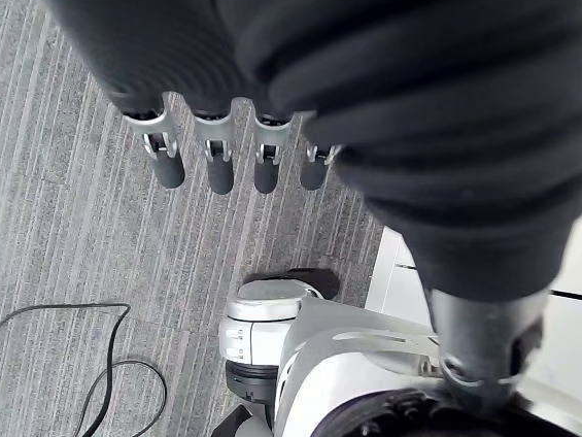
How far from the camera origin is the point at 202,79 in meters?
0.078

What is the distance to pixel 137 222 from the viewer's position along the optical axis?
0.596m

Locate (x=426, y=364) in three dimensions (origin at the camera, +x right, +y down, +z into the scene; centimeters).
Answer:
(5.0, 5.4, 11.3)

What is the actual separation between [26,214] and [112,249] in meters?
0.173

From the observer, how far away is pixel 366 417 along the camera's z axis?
9.4 centimetres

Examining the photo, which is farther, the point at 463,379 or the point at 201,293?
the point at 201,293

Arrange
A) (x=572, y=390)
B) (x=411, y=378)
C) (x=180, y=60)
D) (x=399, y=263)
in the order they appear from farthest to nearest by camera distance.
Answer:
(x=399, y=263)
(x=572, y=390)
(x=411, y=378)
(x=180, y=60)

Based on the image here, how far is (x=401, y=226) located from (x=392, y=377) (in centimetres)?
6.5

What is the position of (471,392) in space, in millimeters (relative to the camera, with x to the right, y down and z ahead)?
(49, 47, 82)

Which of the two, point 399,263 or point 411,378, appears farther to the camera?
point 399,263

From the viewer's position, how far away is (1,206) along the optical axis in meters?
0.595

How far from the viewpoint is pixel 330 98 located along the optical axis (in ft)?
0.205

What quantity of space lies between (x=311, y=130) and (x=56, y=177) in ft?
2.239

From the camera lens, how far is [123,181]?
59.4 centimetres

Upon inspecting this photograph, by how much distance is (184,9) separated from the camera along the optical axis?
0.061 meters

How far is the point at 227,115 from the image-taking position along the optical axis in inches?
5.82

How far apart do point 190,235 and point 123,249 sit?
13.3cm
